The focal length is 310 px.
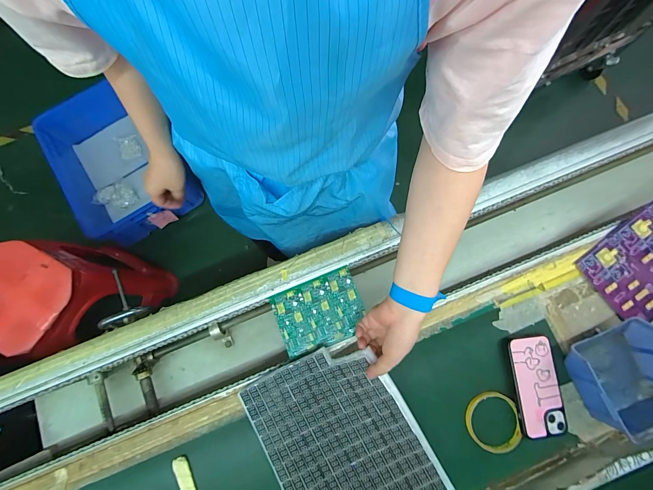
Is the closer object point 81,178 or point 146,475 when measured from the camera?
point 146,475

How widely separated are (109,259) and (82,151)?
21.44 inches

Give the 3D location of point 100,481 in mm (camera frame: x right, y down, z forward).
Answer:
(-347, 363, 470)

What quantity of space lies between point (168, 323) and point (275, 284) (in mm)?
192

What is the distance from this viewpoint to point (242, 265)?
1280 mm

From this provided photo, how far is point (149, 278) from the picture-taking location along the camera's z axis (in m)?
1.141

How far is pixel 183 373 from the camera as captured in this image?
0.616 metres

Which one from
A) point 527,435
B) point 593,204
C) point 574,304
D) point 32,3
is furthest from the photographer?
point 593,204

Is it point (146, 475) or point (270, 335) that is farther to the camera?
point (270, 335)

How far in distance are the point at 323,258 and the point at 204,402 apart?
0.305 metres

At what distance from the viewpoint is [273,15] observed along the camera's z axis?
0.214m

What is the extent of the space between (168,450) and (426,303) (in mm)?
457

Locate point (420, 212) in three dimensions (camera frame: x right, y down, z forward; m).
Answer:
(0.108, -0.038, 0.351)

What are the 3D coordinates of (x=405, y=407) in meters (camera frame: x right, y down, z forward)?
(0.116, 0.239, 0.451)

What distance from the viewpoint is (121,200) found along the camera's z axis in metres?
1.270

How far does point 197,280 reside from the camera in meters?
1.258

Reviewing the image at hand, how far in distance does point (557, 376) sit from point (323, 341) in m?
0.375

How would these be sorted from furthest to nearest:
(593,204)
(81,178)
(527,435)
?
1. (81,178)
2. (593,204)
3. (527,435)

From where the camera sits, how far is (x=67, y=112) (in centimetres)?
121.6

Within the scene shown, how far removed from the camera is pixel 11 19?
0.264 metres

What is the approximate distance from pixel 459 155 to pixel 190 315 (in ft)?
1.560

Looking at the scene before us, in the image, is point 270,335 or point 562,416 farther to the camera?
point 270,335

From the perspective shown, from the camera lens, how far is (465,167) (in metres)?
0.302
